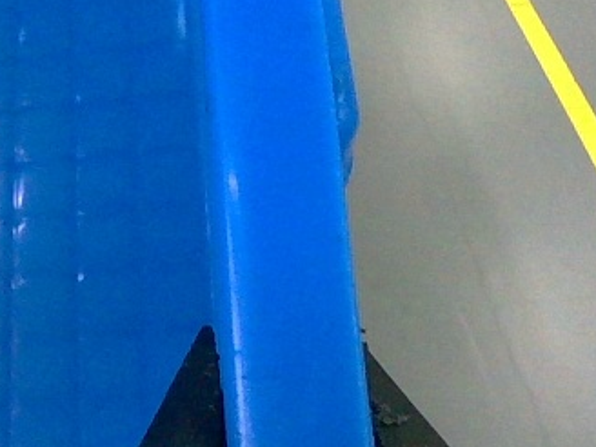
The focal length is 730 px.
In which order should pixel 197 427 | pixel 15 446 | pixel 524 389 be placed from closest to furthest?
pixel 197 427 < pixel 15 446 < pixel 524 389

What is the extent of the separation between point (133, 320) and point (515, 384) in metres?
1.099

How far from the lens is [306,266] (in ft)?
0.264

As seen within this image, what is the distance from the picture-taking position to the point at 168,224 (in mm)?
240

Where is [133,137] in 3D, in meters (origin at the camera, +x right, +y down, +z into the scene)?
(-0.058, -0.030, 0.246)

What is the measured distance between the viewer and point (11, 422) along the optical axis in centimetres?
21.9

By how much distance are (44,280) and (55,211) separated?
0.94 inches

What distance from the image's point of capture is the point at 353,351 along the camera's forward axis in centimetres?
7.8

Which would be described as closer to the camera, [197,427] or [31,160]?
[197,427]

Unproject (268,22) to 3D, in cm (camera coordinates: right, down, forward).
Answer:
(-0.4, -2.4, 8.6)

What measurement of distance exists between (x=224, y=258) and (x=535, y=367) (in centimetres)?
125.0

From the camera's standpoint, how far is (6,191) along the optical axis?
0.783 feet

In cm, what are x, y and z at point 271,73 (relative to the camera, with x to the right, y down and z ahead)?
(-0.3, -1.8, 8.5)

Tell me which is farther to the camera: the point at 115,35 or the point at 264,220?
the point at 115,35

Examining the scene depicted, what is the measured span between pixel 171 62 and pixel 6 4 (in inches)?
2.64

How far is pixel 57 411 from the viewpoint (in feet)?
0.722

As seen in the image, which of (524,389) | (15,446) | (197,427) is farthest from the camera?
(524,389)

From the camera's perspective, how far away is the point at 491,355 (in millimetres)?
1243

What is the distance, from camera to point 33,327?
8.96 inches

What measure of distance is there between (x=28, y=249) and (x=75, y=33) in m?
0.081

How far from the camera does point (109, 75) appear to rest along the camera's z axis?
9.88 inches

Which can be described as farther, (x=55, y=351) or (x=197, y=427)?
(x=55, y=351)
